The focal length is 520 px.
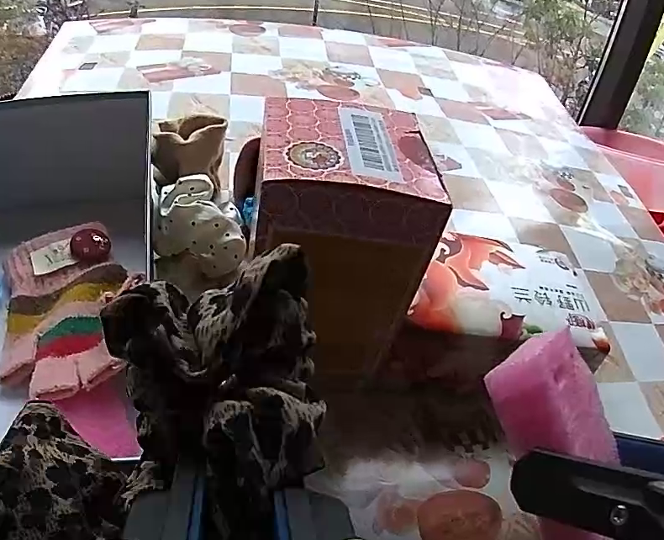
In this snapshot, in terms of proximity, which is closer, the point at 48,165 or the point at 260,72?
the point at 48,165

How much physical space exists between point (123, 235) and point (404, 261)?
23.2 centimetres

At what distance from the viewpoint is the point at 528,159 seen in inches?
23.43

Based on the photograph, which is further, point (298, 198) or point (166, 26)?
point (166, 26)

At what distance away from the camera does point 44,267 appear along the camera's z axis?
30.2 centimetres

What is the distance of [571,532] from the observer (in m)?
0.129

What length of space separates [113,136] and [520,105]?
59.7 centimetres

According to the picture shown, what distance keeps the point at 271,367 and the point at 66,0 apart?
1132 millimetres

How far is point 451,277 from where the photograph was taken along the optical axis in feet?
0.991

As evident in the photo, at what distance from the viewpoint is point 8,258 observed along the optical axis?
30.5 centimetres

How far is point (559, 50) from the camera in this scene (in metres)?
1.217

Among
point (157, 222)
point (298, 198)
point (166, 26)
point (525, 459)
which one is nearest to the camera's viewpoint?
point (525, 459)

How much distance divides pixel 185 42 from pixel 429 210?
584 millimetres

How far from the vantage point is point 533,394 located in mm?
138

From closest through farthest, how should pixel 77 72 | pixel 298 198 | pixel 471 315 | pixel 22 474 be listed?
1. pixel 22 474
2. pixel 298 198
3. pixel 471 315
4. pixel 77 72

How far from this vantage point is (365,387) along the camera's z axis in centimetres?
30.1

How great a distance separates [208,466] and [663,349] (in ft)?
1.510

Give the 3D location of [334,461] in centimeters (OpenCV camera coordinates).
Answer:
(0.4, 10.4, 27.1)

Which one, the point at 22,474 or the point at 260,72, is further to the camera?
the point at 260,72

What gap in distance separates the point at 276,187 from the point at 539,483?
138mm

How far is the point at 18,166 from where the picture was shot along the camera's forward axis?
0.341 meters

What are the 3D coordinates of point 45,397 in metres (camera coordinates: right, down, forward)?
(-0.143, 0.063, 0.225)

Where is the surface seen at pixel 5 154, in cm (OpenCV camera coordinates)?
(-24.2, -9.6, 33.0)
